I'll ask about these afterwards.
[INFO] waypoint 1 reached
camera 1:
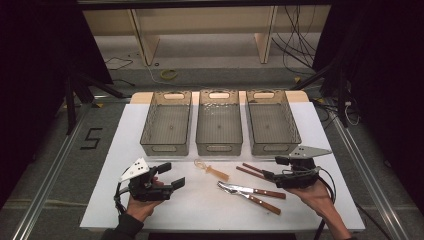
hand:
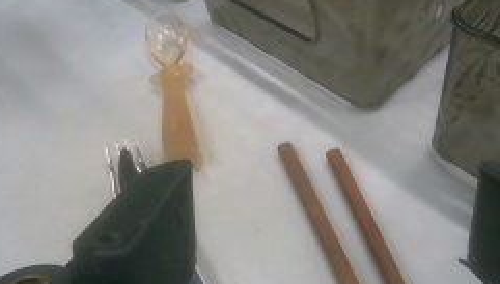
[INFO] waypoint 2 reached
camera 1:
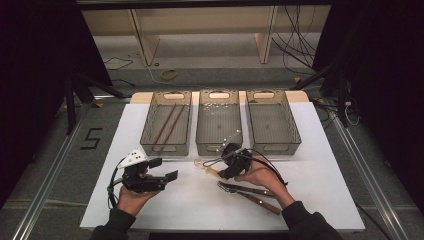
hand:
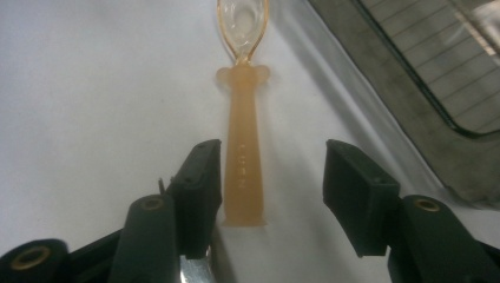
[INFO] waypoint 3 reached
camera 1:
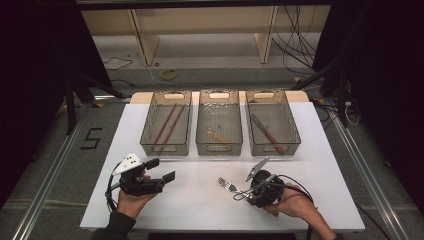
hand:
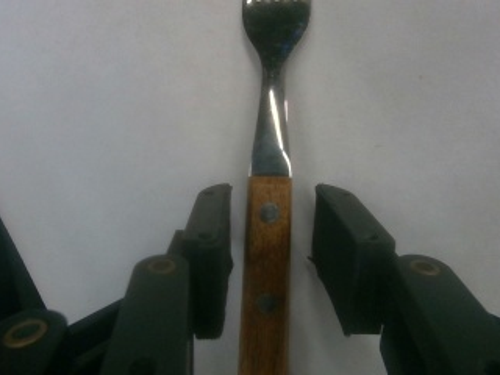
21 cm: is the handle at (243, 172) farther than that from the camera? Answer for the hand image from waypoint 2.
no
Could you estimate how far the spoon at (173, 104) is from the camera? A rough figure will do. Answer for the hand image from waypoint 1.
26 cm from the camera.
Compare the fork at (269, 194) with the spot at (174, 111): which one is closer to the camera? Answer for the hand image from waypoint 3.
The fork at (269, 194) is closer to the camera.
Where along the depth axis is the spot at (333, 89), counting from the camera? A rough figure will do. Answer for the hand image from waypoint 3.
It's roughly 12 cm from the lens.
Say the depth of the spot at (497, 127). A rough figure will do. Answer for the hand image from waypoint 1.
The spot at (497, 127) sits about 17 cm away.
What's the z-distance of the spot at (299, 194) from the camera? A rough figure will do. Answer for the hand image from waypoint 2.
13 cm, roughly.
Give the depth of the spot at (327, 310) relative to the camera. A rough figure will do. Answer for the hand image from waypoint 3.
Around 11 cm.
